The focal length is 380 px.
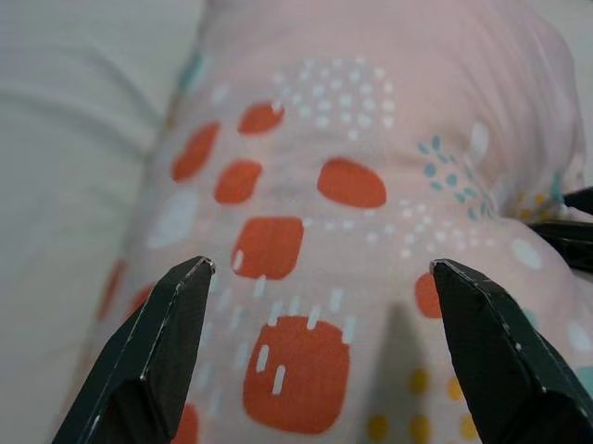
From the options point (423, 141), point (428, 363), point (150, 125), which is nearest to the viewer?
point (428, 363)

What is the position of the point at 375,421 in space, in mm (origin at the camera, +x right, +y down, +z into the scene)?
(24, 62, 115)

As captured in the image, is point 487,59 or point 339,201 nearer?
point 339,201

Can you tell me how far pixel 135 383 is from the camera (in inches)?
2.64

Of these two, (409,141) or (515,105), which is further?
(515,105)

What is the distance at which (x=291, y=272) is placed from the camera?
13.7 centimetres

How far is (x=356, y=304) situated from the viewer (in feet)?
0.423

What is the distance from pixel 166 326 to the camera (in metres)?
0.077

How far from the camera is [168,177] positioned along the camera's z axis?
0.601 ft

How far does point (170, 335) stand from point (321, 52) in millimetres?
149

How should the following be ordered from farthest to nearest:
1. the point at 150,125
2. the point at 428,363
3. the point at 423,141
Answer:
the point at 150,125
the point at 423,141
the point at 428,363

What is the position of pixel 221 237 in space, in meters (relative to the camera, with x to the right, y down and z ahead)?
(-0.031, 0.006, 0.151)

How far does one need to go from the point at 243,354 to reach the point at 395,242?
6.7 centimetres

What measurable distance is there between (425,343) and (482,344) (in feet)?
0.133

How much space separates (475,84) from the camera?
0.653 ft

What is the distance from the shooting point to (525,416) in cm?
7.1

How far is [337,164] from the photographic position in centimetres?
15.6

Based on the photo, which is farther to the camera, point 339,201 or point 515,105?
point 515,105

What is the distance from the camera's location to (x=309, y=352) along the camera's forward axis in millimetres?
123

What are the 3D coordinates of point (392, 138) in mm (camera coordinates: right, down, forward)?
(40, -36, 161)

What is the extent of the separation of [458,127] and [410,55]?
43 mm

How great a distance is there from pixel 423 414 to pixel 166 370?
82 mm

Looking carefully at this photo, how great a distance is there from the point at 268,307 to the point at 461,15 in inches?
7.68
